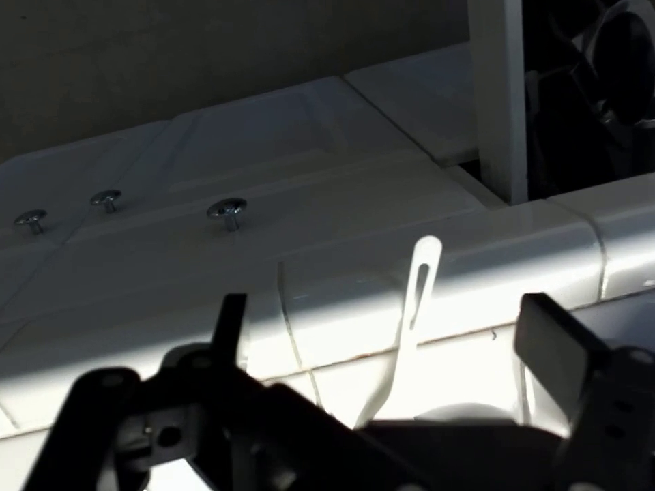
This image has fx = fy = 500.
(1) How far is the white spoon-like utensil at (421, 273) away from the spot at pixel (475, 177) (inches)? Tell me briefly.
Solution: Close to 8.2 inches.
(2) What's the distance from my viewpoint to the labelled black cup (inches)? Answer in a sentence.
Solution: I can't find the labelled black cup in this picture.
